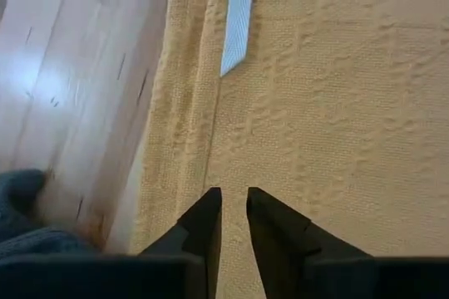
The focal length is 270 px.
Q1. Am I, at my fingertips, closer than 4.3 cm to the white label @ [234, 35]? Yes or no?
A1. No

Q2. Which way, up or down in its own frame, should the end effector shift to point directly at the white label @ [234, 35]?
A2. Up

